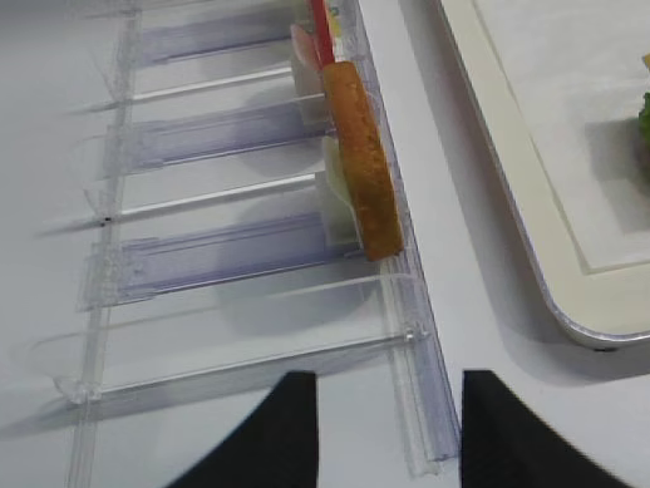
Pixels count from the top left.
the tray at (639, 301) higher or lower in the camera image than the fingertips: higher
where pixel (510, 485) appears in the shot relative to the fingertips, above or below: below
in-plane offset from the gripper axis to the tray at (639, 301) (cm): right by 12.8 and down by 5.7
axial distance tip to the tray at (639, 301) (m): 0.180
